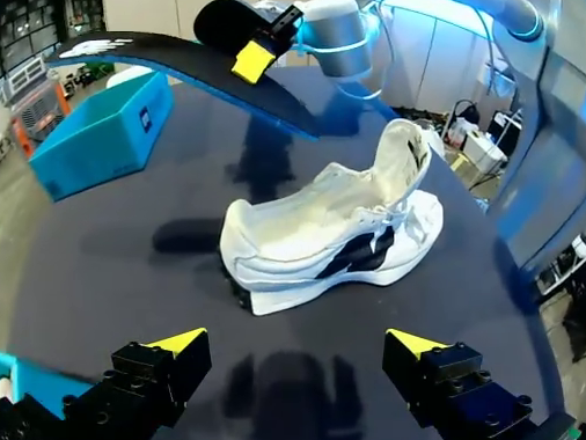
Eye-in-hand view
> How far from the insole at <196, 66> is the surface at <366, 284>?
27.8 centimeters.
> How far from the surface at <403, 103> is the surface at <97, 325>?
285.3 centimeters.
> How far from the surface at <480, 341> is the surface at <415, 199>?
20.6 centimeters.
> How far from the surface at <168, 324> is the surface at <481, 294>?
41.5 centimeters.
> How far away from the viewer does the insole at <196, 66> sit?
12.7 centimeters.
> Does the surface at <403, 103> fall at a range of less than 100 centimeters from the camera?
Nope.
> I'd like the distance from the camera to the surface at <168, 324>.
24.0 centimeters.
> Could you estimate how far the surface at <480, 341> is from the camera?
21.7 centimeters.
